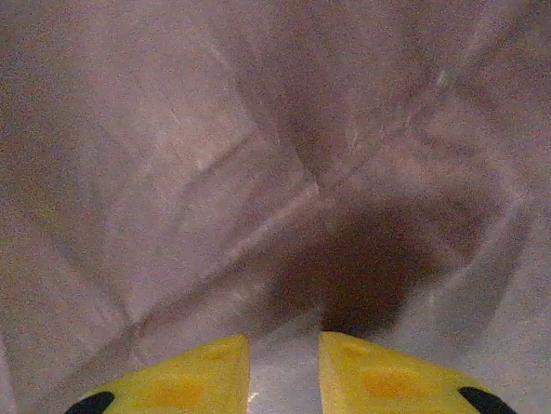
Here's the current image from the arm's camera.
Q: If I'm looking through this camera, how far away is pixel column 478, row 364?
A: around 11.1 cm
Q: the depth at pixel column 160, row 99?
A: around 10.7 cm
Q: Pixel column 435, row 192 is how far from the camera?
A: around 9.8 cm
